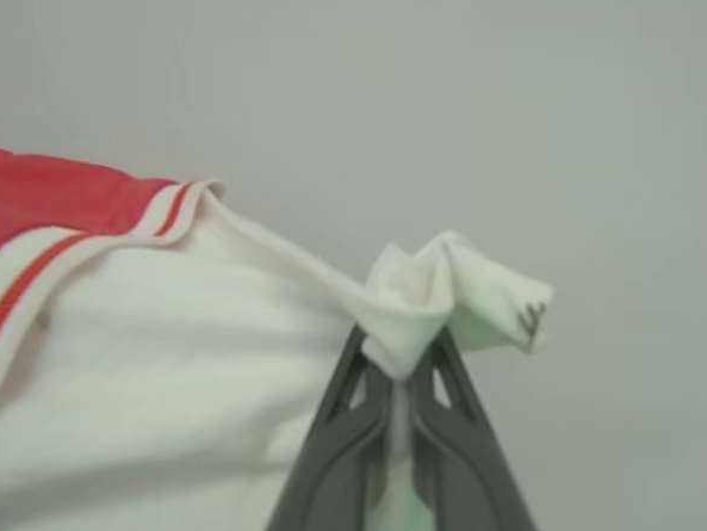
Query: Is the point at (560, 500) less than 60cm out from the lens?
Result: Yes.
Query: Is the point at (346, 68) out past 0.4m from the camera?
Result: No.
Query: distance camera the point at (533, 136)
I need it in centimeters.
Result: 28.1cm.
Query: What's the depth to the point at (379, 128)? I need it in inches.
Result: 11.1in.
